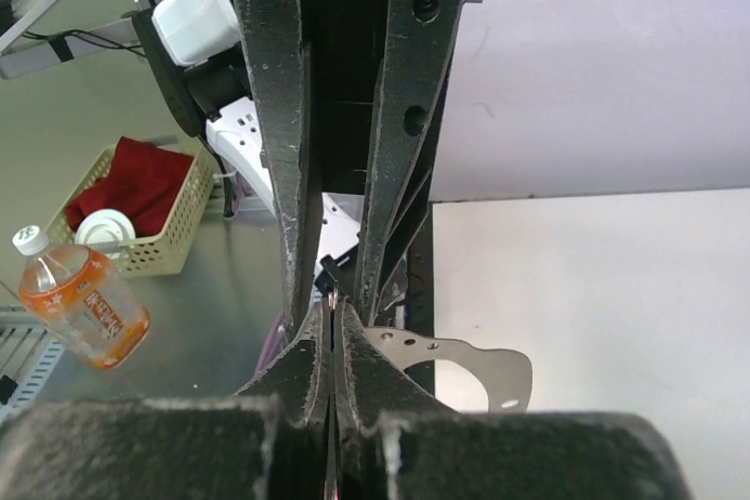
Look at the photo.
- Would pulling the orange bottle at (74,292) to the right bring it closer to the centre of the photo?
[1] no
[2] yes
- [2]
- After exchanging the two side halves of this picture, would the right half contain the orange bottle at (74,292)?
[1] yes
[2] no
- [1]
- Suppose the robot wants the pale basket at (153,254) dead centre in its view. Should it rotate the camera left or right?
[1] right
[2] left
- [2]
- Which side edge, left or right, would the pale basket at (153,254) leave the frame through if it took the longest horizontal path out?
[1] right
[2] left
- [1]
